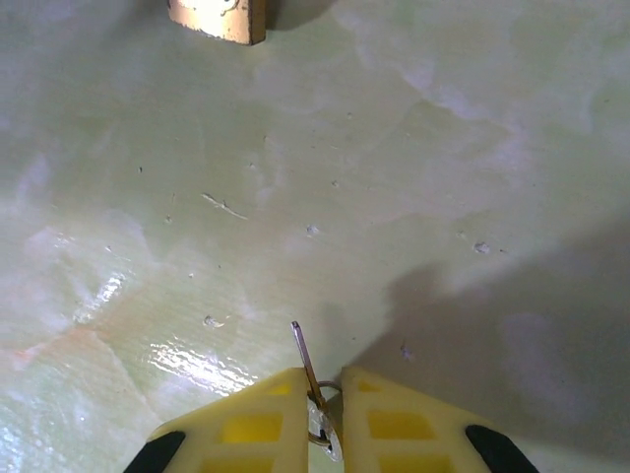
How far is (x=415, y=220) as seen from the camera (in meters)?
0.096

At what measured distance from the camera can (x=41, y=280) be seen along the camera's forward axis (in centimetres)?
12.4

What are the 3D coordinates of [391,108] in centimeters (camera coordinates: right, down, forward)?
(1.9, -3.3, 10.0)

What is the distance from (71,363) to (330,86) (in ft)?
0.378

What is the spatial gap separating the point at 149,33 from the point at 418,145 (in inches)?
3.65

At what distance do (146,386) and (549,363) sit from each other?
0.107m

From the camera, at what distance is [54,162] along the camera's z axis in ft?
0.416

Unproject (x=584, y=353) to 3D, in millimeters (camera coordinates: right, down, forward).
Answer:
(60, 26, 85)

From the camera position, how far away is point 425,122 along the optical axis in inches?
3.84

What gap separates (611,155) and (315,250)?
7.3 cm

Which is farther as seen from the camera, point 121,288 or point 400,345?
point 121,288

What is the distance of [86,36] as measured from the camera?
0.127 meters

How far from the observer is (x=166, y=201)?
11.5cm

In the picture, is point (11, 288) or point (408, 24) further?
point (11, 288)

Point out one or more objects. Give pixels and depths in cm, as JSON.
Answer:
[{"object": "table", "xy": [442, 148], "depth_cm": 9.6}, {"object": "key", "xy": [308, 370], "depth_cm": 9.2}]

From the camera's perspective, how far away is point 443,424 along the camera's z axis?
64mm

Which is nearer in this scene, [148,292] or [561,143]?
[561,143]

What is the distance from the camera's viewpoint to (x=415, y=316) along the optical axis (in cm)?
9.5
